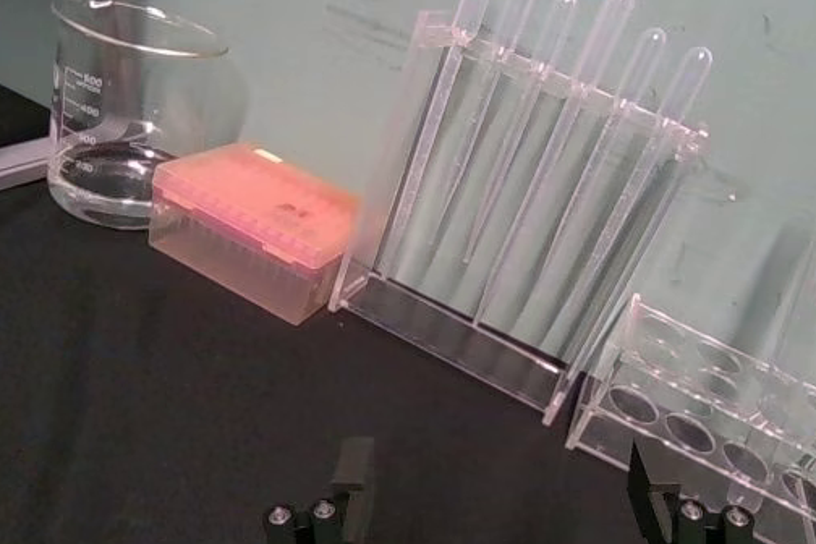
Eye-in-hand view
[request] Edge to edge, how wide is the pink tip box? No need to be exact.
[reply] Around 12cm
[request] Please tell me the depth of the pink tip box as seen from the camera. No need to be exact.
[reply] Around 36cm
